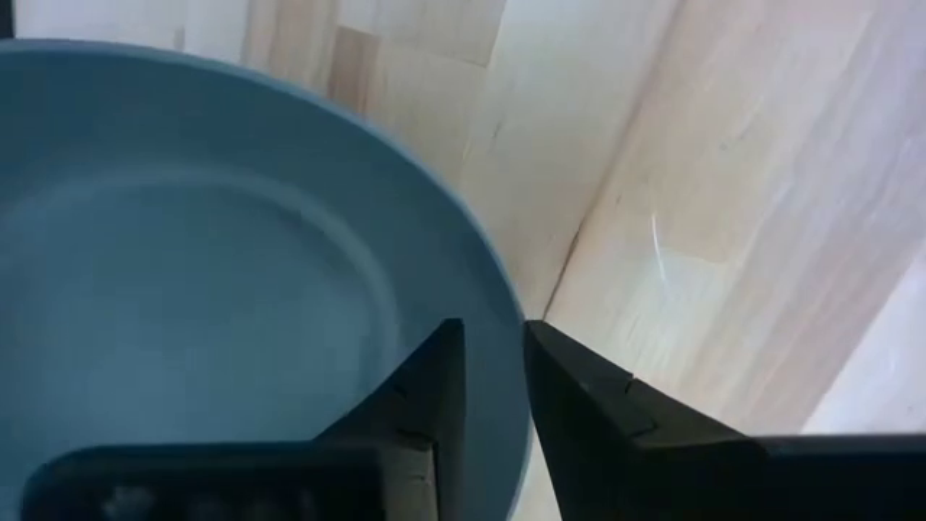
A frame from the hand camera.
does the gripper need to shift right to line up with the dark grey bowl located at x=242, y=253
no
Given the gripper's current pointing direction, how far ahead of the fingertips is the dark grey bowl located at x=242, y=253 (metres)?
0.033 metres
